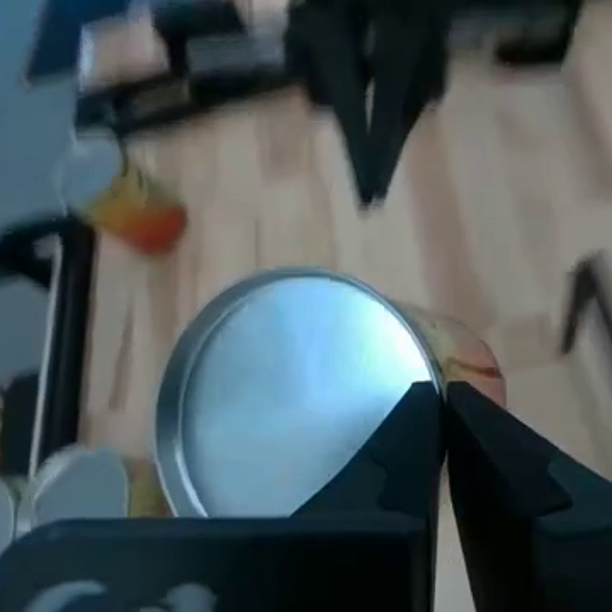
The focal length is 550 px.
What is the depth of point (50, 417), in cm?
46.0
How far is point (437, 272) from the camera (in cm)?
44.0
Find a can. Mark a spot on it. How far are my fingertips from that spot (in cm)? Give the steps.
Where the fingertips would meet: at (440, 408), depth ≈ 11.0 cm
Can: at (118, 198), depth ≈ 45.0 cm
Forward = object depth − fingertip depth = 45.0 − 11.0 = 34.0 cm
Right of the fingertips ≈ -23.3 cm
Down from the fingertips ≈ -11.2 cm
Straight-line distance = √(forward² + right² + down²) = √(34.0² + (-23.3)² + (-11.2)²) = 42.7 cm
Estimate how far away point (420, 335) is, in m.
0.113
